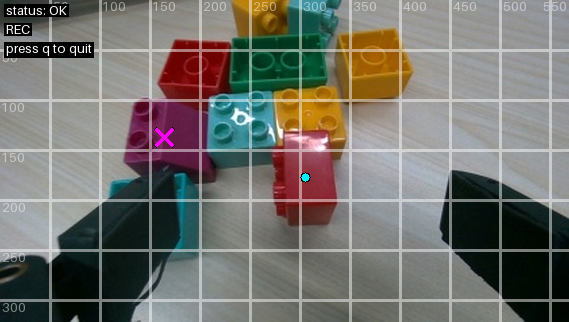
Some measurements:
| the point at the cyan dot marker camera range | 4.4 in |
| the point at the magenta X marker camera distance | 4.9 in |
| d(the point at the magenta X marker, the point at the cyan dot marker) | 2.5 in |
